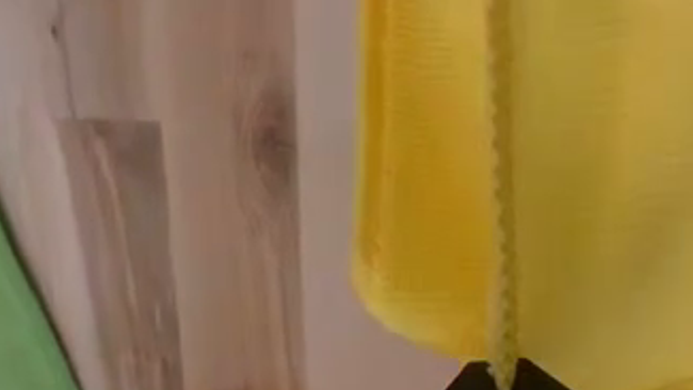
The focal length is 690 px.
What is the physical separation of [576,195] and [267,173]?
0.081 m

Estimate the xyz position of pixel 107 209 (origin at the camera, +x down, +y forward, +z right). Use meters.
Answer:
(0.005, 0.214, -0.069)

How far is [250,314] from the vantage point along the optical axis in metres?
0.195

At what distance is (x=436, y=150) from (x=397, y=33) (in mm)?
26

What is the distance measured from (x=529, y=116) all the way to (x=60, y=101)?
14.1cm

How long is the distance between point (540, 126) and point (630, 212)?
25 millimetres

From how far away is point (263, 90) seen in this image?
7.03 inches

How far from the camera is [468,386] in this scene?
0.090 m

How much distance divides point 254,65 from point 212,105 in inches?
0.68

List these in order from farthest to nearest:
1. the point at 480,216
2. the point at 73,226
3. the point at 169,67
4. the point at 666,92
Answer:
the point at 73,226 → the point at 169,67 → the point at 480,216 → the point at 666,92

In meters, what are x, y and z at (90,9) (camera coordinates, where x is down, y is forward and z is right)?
(-0.049, 0.201, -0.068)

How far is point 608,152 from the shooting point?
13.1 cm

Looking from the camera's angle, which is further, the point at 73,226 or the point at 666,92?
the point at 73,226

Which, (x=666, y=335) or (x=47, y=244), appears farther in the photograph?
(x=47, y=244)

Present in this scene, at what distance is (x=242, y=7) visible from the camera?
17.7 centimetres

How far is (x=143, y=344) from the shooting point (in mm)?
218

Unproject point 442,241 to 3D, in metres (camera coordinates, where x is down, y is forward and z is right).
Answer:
(0.010, 0.151, 0.021)

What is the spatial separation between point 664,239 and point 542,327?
31 mm

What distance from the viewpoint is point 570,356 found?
14.1 centimetres

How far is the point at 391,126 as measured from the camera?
153mm

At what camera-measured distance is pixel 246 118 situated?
0.183 metres

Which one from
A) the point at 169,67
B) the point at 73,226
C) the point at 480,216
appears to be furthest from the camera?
the point at 73,226
